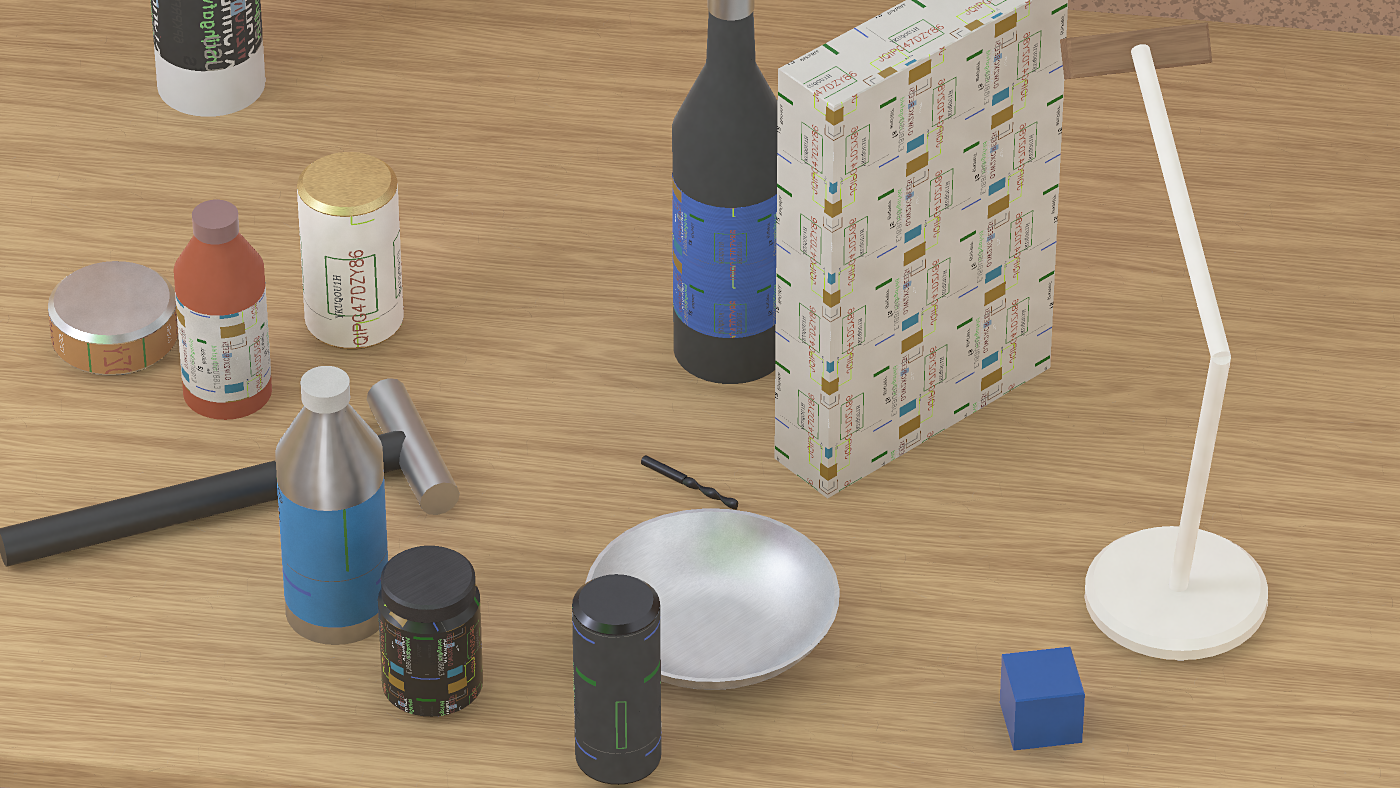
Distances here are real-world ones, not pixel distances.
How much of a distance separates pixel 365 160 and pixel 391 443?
19.8 centimetres

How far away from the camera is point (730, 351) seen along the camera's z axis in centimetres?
388.5

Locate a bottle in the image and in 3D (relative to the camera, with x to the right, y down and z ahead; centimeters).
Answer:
[726,208], at (1.7, -12.0, 380.6)

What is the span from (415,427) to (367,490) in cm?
19.3

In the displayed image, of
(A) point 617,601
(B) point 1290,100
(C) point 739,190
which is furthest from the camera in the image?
(B) point 1290,100

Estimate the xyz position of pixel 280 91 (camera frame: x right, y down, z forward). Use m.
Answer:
(-0.295, -0.212, 4.143)

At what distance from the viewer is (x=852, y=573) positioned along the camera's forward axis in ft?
12.347

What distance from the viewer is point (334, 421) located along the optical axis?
11.874 feet

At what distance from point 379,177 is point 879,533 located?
40.8 cm

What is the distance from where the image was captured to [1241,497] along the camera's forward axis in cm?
381.8

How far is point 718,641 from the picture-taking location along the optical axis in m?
3.710

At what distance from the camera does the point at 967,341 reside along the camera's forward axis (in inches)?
150.92

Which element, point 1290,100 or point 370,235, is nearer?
point 370,235

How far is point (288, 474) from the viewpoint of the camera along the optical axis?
3.635 metres

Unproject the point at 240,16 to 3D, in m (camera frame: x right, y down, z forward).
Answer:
(-0.318, -0.261, 4.078)

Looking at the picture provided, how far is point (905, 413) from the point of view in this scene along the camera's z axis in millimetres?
3827

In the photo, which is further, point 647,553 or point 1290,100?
point 1290,100

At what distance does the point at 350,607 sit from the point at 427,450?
0.524ft
